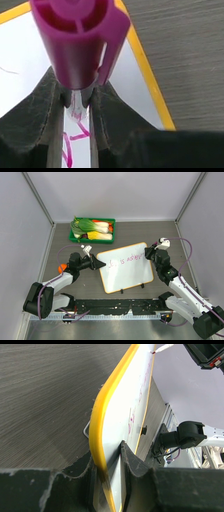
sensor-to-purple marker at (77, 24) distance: 5.6 cm
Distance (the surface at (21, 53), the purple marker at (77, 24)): 14.7 cm
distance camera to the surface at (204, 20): 34.5 cm
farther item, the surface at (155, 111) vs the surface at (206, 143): the surface at (155, 111)
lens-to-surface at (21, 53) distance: 19.4 cm
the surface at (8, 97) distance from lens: 20.4 cm
